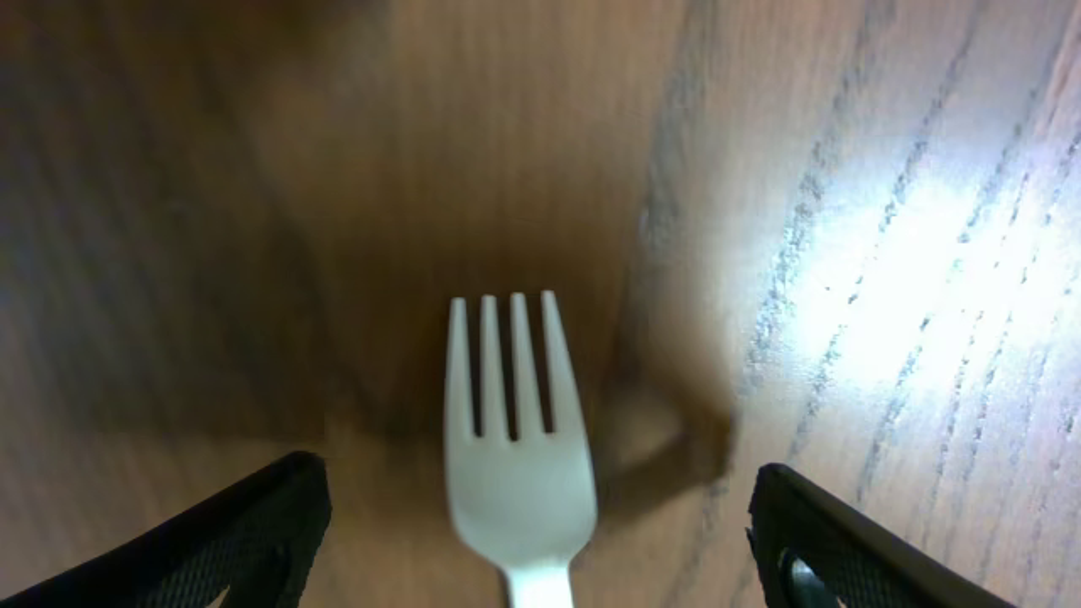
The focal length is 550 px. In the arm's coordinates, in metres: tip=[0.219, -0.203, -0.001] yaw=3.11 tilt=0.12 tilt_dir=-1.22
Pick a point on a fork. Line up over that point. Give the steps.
Fork: pixel (519, 482)
Spot straight below the gripper: (535, 482)
Error right in the image ≈ -0.003 m
Error up in the image ≈ 0.000 m
Image right, in the arm's axes = (cos(yaw), sin(yaw)) = (cos(3.11), sin(3.11)) = (-1.000, 0.032)
Image up, in the arm's axes = (-sin(yaw), cos(yaw)) = (-0.032, -1.000)
Move = error right × image right + error up × image up = -0.003 × (-1.000, 0.032) + 0.000 × (-0.032, -1.000) = (0.003, 0.000) m
New position = tip + move = (0.219, -0.203) + (0.003, 0.000) = (0.222, -0.203) m
Length of the move = √(0.003² + 0.000²) = 0.003 m
Lined up already (within 0.02 m)? 0.003 < 0.02, so yes
